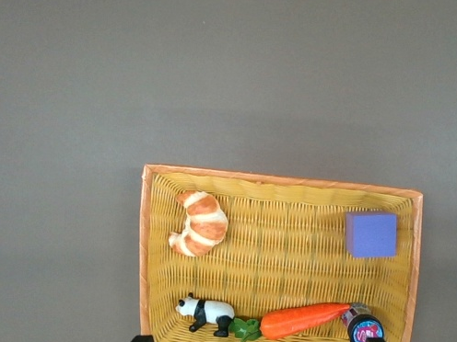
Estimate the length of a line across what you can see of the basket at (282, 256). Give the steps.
Actual span ≈ 39.7 cm
Edge pixels: (140, 259), (417, 284)
Span in pixels = √((417 − 140)² + (284 − 259)²) = 278 px
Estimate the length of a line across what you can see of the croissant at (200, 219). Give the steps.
Actual span ≈ 9.5 cm
Edge pixels: (194, 256), (205, 192)
Span in pixels = √((205 − 194)² + (256 − 192)²) = 65 px
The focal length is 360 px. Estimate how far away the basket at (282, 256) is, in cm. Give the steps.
Distance = focal length × actual span / span in pixels = 360 × 39.7 / 278 = 51.4 cm
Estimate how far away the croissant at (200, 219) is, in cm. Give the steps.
Distance = focal length × actual span / span in pixels = 360 × 9.5 / 65 = 52.6 cm
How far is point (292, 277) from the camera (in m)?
0.572
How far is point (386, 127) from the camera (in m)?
0.551
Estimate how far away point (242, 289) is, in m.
0.574
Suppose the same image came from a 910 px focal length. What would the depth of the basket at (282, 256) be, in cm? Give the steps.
Distance = focal length × actual span / span in pixels = 910 × 39.7 / 278 = 130.0 cm
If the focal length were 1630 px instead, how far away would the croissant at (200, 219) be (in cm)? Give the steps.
Distance = focal length × actual span / span in pixels = 1630 × 9.5 / 65 = 238.2 cm
